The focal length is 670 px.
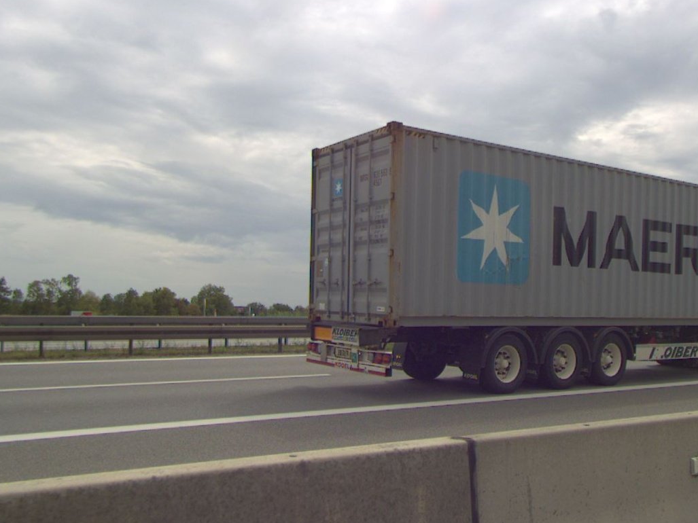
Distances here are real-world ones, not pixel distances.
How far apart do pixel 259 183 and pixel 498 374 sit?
4.84 m

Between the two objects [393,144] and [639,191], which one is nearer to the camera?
[393,144]

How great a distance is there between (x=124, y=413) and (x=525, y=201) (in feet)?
23.5

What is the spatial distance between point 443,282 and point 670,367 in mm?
7618

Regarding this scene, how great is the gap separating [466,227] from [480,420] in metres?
3.49

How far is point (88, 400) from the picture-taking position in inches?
346

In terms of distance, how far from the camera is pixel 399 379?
32.9 feet

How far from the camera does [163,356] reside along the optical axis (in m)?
14.7

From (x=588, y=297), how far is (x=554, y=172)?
2320 mm

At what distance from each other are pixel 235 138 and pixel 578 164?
6119 millimetres

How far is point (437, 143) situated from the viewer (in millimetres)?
10296

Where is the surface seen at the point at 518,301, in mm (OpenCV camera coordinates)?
(2871, 664, 11245)

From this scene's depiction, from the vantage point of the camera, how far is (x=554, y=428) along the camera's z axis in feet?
25.1

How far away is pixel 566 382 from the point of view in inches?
469

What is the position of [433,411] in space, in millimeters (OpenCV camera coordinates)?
(1097, 1884, 8610)

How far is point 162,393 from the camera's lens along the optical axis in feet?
31.3

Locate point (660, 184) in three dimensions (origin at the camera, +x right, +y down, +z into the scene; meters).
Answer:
(6.31, -1.49, 13.52)

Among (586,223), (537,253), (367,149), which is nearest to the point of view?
(367,149)

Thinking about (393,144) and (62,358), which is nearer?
(393,144)

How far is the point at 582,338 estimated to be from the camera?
41.8 feet

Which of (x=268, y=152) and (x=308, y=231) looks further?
(x=268, y=152)

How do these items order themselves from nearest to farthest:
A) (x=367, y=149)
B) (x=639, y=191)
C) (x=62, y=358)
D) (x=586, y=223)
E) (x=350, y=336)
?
1. (x=367, y=149)
2. (x=350, y=336)
3. (x=586, y=223)
4. (x=639, y=191)
5. (x=62, y=358)

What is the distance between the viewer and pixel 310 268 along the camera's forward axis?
904 centimetres
